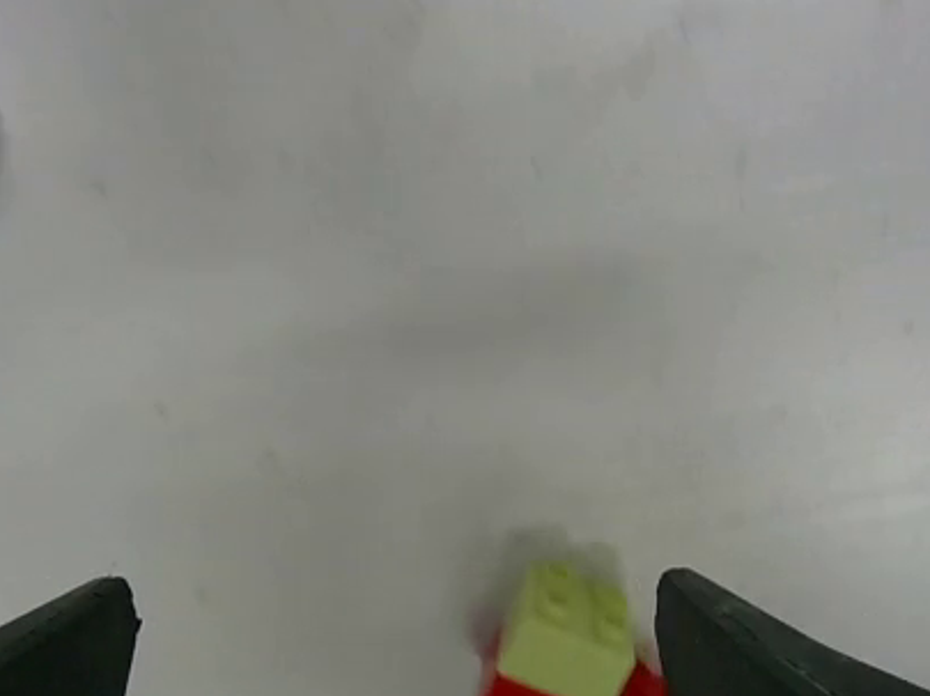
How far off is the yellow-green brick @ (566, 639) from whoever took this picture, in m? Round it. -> 0.23m
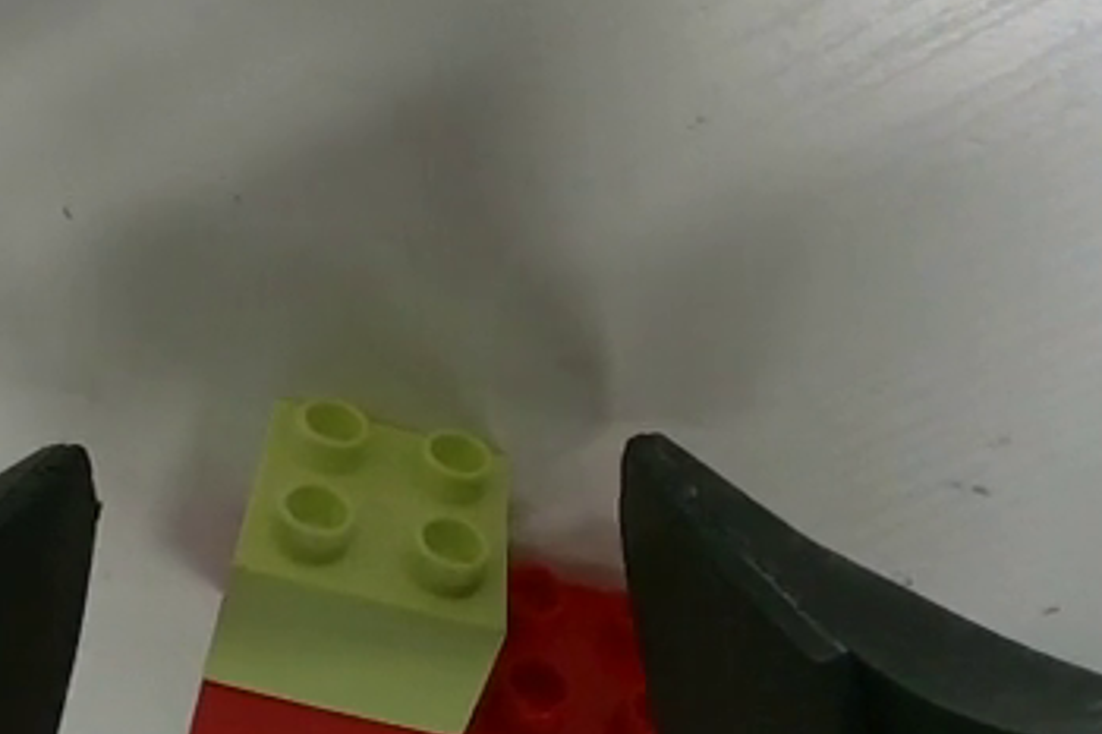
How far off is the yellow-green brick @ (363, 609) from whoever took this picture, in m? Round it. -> 0.14m
